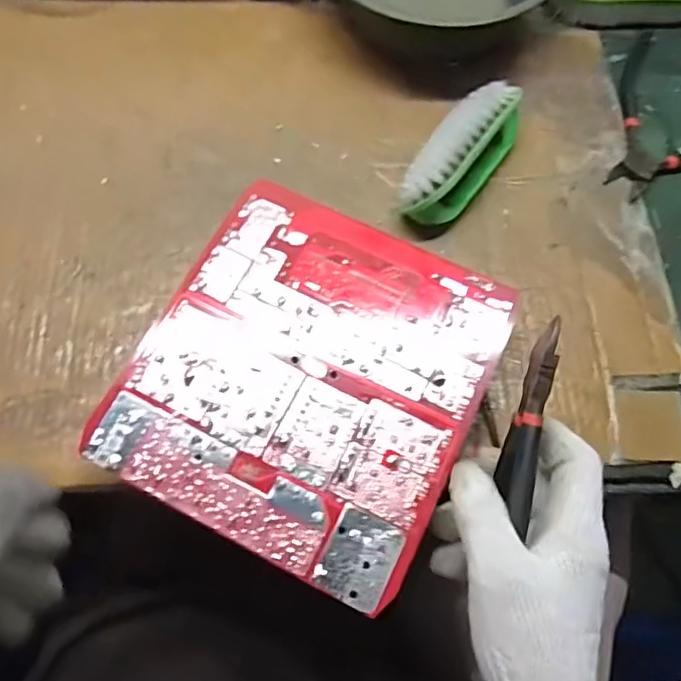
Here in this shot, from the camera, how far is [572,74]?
1.521 ft

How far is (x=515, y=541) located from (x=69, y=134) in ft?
1.32

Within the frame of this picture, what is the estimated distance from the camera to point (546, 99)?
45.7 cm

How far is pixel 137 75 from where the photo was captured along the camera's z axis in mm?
447

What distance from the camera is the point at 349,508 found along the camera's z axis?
0.993 ft

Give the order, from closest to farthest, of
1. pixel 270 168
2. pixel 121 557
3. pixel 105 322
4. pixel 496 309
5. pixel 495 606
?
pixel 495 606
pixel 496 309
pixel 105 322
pixel 270 168
pixel 121 557

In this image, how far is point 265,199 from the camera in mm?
370

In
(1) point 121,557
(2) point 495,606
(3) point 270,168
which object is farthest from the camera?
(1) point 121,557

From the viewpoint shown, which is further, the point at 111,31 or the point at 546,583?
the point at 111,31

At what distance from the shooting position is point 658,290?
1.307 ft

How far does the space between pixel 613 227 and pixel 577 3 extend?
0.20 metres

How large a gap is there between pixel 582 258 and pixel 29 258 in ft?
1.25

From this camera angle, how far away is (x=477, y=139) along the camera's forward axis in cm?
38.1

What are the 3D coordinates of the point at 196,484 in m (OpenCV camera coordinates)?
(-0.076, 0.076, 0.306)

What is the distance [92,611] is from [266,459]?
258 mm

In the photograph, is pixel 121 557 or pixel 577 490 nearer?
pixel 577 490

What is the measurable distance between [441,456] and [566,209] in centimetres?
21.9

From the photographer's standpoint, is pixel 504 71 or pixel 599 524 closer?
pixel 599 524

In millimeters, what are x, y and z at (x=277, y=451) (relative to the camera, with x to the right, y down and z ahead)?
(-34, 60, 313)

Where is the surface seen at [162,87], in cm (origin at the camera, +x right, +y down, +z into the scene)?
(-13.7, -19.4, 44.4)

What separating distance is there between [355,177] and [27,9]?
312 millimetres

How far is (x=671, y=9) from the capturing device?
47.9 centimetres

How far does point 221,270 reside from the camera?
349 mm
